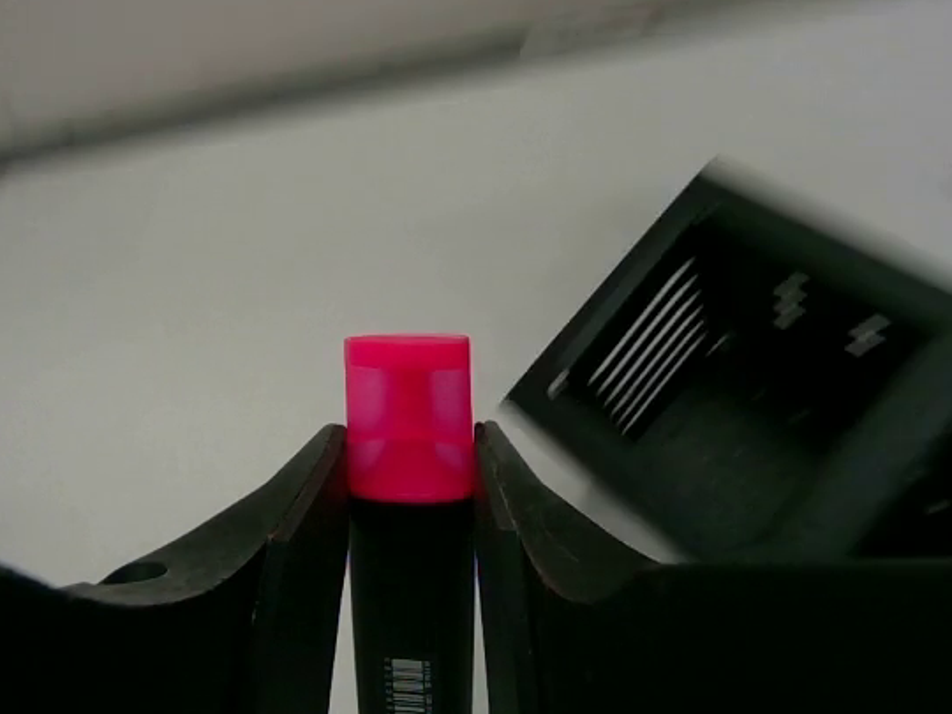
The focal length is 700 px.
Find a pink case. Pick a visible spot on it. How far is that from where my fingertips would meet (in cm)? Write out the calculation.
Where the fingertips would meet: at (414, 439), depth ~ 14.9 cm
Pink case: at (409, 439), depth ~ 12.4 cm
Forward = object depth - fingertip depth = 12.4 - 14.9 = -2.5 cm
Right of the fingertips ~ 0.0 cm
Down from the fingertips ~ -0.3 cm
Distance = sqrt(forward**2 + right**2 + down**2) = sqrt((-2.5)**2 + 0.0**2 + (-0.3)**2) = 2.5 cm
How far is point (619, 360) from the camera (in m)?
0.245
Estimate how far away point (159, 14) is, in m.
0.503
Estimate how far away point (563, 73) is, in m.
0.448
